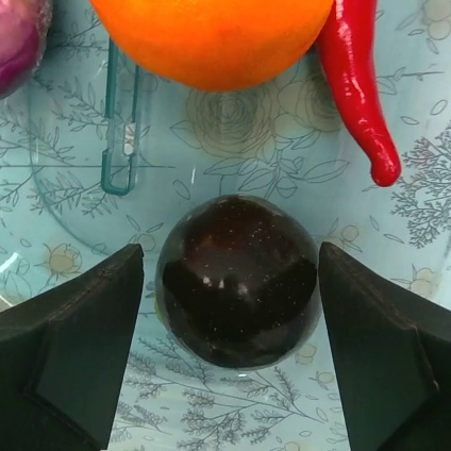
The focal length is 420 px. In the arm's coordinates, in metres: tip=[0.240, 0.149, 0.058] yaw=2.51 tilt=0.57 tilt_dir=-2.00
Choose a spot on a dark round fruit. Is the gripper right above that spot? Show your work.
Dark round fruit: pixel (237, 290)
Going straight down, the gripper lands at: (230, 254)
Gap right in the image ~ 0.006 m
Gap up in the image ~ -0.002 m
Image right, in the arm's axes = (cos(yaw), sin(yaw)) = (cos(2.51), sin(2.51)) = (-0.807, 0.590)
Image up, in the arm's axes = (-sin(yaw), cos(yaw)) = (-0.590, -0.807)
Move = gap right * image right + gap up * image up = 0.006 * (-0.807, 0.590) + (-0.002) * (-0.590, -0.807) = (-0.004, 0.005) m
New position = tip + move = (0.240, 0.149) + (-0.004, 0.005) = (0.236, 0.154) m
Distance to move = sqrt((-0.004)**2 + 0.005**2) = 0.006 m
Lined up (within 0.02 m)? 0.006 < 0.02, so yes
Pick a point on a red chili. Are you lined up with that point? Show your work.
Red chili: pixel (346, 36)
Going straight down, the gripper lands at: (230, 254)
Gap right in the image ~ 0.037 m
Gap up in the image ~ 0.073 m
Image right, in the arm's axes = (cos(yaw), sin(yaw)) = (cos(2.51), sin(2.51)) = (-0.807, 0.590)
Image up, in the arm's axes = (-sin(yaw), cos(yaw)) = (-0.590, -0.807)
Move = gap right * image right + gap up * image up = 0.037 * (-0.807, 0.590) + 0.073 * (-0.590, -0.807) = (-0.073, -0.037) m
New position = tip + move = (0.240, 0.149) + (-0.073, -0.037) = (0.167, 0.112) m
Distance to move = sqrt((-0.073)**2 + (-0.037)**2) = 0.082 m
Lined up (within 0.02 m)? 0.082 >= 0.02, so no
